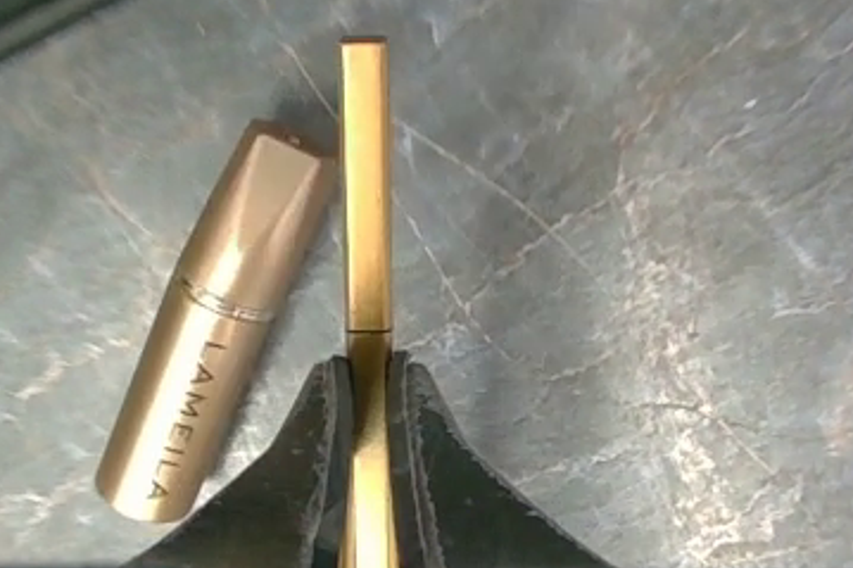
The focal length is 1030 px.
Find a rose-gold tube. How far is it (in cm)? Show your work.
Pixel: (274, 193)
Edges: (128, 513), (296, 138)
Apparent size = √((296 - 128)² + (513 - 138)²) = 411 px
True size ≈ 8.0 cm
Distance = focal length × true size / apparent size = 1030 × 8.0 / 411 = 20.0 cm
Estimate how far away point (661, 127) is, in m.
0.190
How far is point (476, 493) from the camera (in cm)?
9.5
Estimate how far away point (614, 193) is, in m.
0.194
